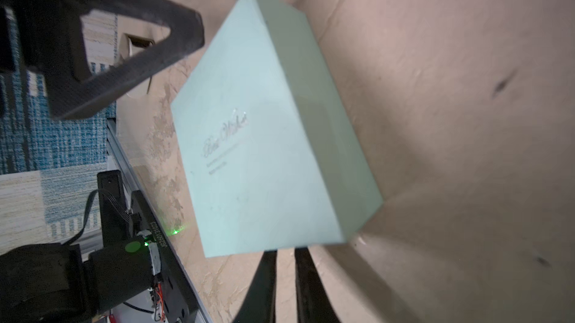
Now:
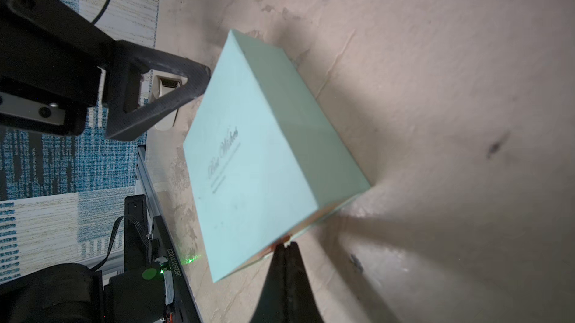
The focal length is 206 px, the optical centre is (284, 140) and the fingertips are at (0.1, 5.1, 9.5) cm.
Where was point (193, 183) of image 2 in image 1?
[183, 158]
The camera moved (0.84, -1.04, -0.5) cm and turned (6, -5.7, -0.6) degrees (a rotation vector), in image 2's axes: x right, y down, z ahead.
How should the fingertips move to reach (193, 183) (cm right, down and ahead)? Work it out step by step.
In image 1: (183, 158)
Lens distortion: small, but non-square pixels can throw off triangulation
Depth by eye ~ 13.6 cm
Right of the camera ~ -6.0 cm
Down from the camera ~ 2.6 cm
Offset = (right, down, depth) - fingertips = (-6.0, 2.6, 13.6) - (0.1, 5.1, 9.5) = (-6.1, -2.5, 4.1) cm
Would closing now pinch that exact spot? no
